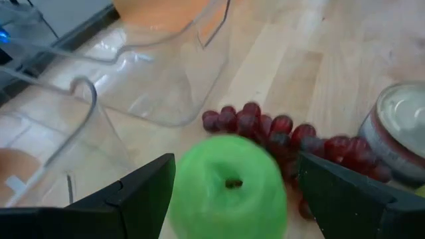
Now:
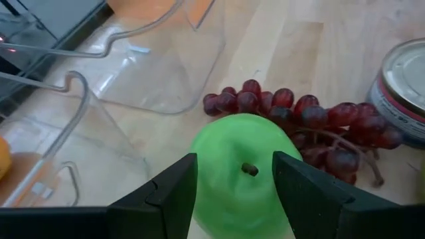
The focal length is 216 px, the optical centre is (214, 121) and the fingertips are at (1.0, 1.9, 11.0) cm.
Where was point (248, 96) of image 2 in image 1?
[248, 119]
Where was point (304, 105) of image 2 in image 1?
[302, 133]
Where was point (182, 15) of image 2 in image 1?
[194, 34]
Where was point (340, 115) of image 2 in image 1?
[335, 147]
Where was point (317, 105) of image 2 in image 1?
[314, 135]
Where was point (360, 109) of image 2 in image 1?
[355, 143]
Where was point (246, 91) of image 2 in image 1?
[247, 113]
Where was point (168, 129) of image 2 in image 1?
[165, 140]
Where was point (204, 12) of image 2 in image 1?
[214, 32]
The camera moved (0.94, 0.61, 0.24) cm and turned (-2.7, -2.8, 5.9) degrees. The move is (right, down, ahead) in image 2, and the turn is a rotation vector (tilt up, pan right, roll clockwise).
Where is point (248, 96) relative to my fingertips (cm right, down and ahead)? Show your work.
Same point in image 1: (248, 119)
Lens distortion: small
Corrected for the turn = (248, 119) rotated by (2.7, 2.8, -5.9) degrees = (258, 105)
Disparity in x = 258 - 248 = 10 px
Pixels from centre = 258 - 214 = 44 px
Depth = (focal length * move right - pixels from centre * move ahead) / disparity = (216 * 0.94 - 44 * 0.24) / 10 = (203.04 - 10.56) / 10 = 192.48 / 10 = 19.2 cm
Right of the camera = (x - centre x) * depth / focal length = (248 - 214) * 19.2 / 216 = 3.0 cm
Down from the camera = (y - centre y) * depth / focal length = (96 - 121) * 19.2 / 216 = -2.2 cm
Offset = (right, down, depth) - fingertips = (3.0, -2.2, 19.2) - (1.0, 1.9, 11.0) = (2.0, -4.1, 8.2) cm
Between the fingers? no
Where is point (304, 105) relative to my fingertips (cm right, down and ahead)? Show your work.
Same point in image 1: (302, 133)
Lens distortion: small
Corrected for the turn = (302, 133) rotated by (2.7, 2.8, -5.9) degrees = (315, 113)
Disparity in x = 315 - 304 = 11 px
Pixels from centre = 315 - 214 = 101 px
Depth = (focal length * move right - pixels from centre * move ahead) / disparity = (216 * 0.94 - 101 * 0.24) / 11 = (203.04 - 24.24) / 11 = 178.8 / 11 = 16.3 cm
Right of the camera = (x - centre x) * depth / focal length = (304 - 214) * 16.3 / 216 = 6.8 cm
Down from the camera = (y - centre y) * depth / focal length = (105 - 121) * 16.3 / 216 = -1.2 cm
Offset = (right, down, depth) - fingertips = (6.8, -1.2, 16.3) - (1.0, 1.9, 11.0) = (5.8, -3.1, 5.3) cm
Between the fingers? no
